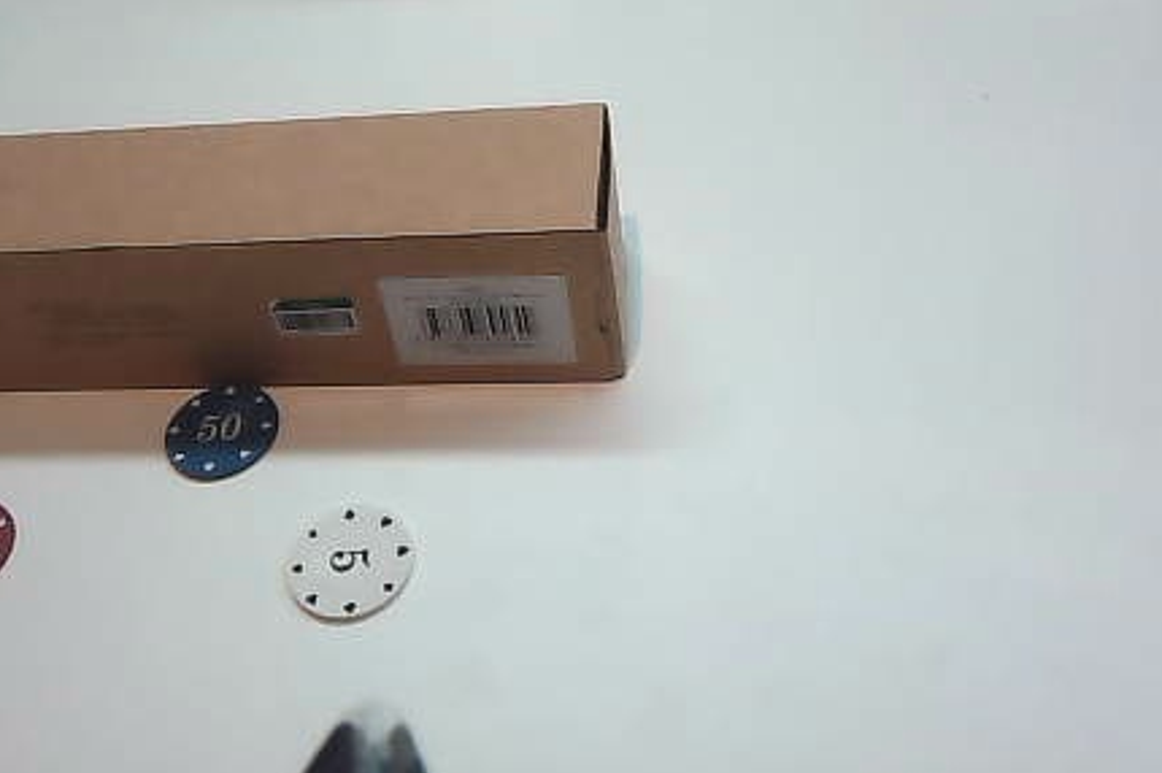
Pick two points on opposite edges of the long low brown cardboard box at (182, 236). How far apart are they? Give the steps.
Actual size ≈ 8.9 cm
Edges: (178, 129), (189, 386)
Size in pixels = √((189 − 178)² + (386 − 129)²) = 257 px
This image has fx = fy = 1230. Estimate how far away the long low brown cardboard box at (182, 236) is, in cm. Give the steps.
Distance = focal length × actual size / size in pixels = 1230 × 8.9 / 257 = 42.6 cm
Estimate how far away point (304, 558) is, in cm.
37.1
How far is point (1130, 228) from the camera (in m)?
0.419
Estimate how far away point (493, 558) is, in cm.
36.3
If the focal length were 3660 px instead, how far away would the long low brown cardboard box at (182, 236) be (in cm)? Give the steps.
Distance = focal length × actual size / size in pixels = 3660 × 8.9 / 257 = 126.7 cm
